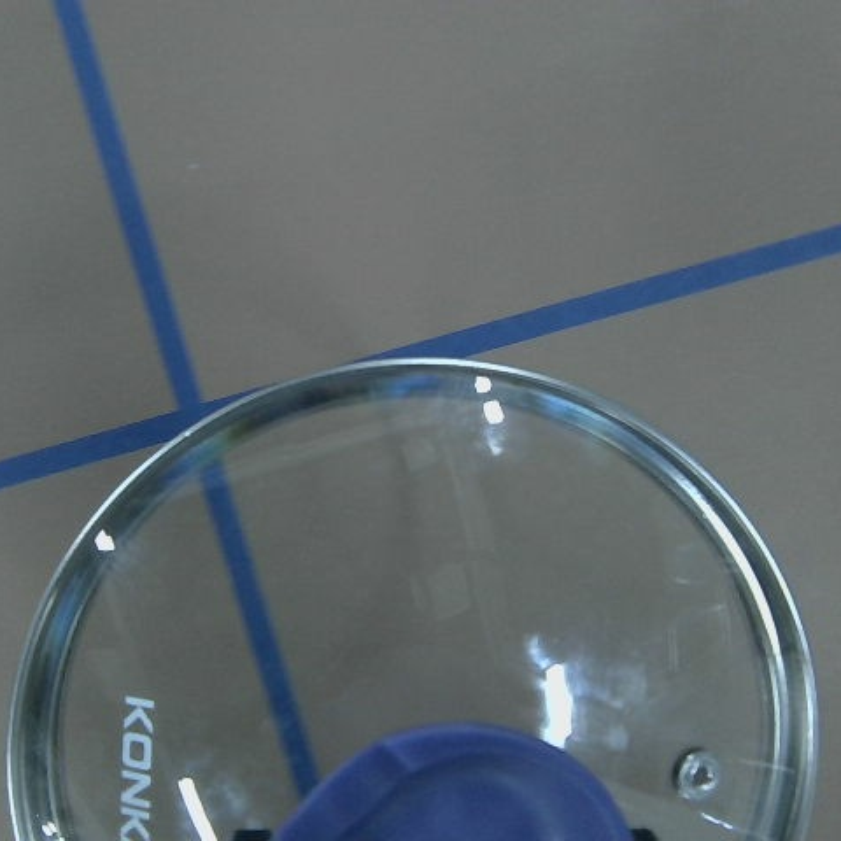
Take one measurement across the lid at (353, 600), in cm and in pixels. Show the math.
True size ≈ 18.3 cm
Opposite edges: (44, 600), (789, 600)
Size in the image = 789 - 44 = 745 px
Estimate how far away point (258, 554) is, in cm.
28.2
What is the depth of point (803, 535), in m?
0.309
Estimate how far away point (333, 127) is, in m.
0.304
